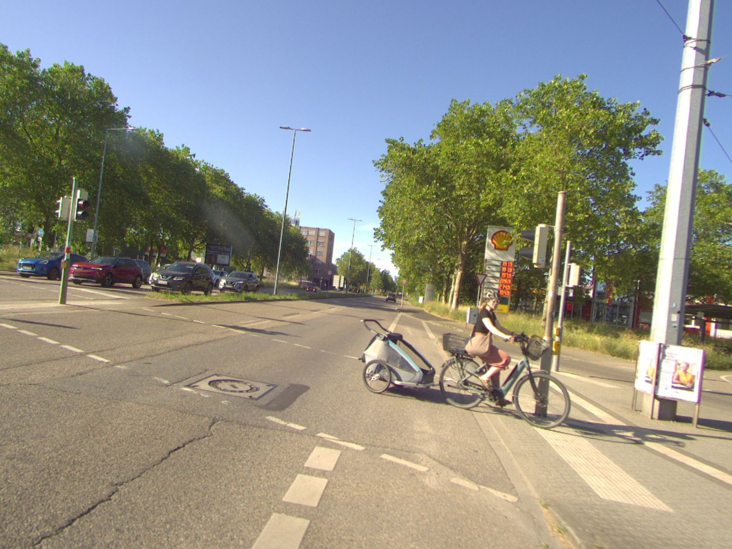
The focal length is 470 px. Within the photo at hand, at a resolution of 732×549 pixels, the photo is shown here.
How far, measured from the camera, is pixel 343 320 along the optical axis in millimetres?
21230

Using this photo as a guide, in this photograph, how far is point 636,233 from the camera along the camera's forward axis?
24382mm

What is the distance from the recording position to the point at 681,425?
8.03 m

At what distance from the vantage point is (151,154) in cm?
4881

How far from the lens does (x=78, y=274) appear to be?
2081 centimetres

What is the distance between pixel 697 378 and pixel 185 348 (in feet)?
28.8

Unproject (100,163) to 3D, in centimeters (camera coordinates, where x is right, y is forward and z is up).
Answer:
(-2386, 4073, 961)

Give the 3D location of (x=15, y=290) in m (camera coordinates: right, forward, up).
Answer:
(-11.12, 14.13, -0.49)

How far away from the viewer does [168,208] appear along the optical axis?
172 ft

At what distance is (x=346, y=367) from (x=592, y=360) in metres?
14.0

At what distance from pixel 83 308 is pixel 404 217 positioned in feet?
84.2

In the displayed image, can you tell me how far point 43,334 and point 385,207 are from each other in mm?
36035

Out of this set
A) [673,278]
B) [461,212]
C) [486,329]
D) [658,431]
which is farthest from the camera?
[461,212]

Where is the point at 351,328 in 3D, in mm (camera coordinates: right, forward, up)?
(-600, 18035, -2003)

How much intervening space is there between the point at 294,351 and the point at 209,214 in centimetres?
5441

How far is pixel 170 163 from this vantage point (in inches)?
2015

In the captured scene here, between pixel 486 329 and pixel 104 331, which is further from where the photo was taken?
pixel 104 331

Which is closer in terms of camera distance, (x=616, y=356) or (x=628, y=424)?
(x=628, y=424)

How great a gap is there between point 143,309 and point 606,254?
22.0 meters

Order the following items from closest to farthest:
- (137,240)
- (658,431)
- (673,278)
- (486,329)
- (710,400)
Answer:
(486,329)
(658,431)
(673,278)
(710,400)
(137,240)

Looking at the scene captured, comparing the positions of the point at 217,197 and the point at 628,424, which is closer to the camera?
the point at 628,424

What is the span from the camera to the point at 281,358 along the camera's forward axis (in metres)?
8.85

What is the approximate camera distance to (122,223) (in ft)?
155
